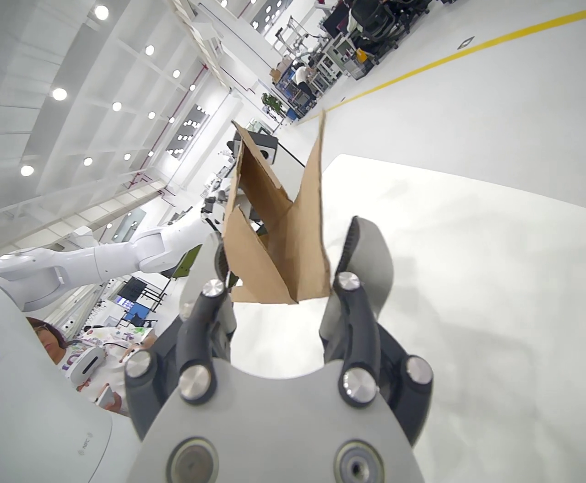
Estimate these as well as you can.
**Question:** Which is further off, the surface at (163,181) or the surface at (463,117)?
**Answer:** surface at (163,181)

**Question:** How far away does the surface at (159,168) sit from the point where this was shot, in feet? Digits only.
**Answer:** 21.8

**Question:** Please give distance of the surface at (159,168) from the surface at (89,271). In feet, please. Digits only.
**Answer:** 24.1

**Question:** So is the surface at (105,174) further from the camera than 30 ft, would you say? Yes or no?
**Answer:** No

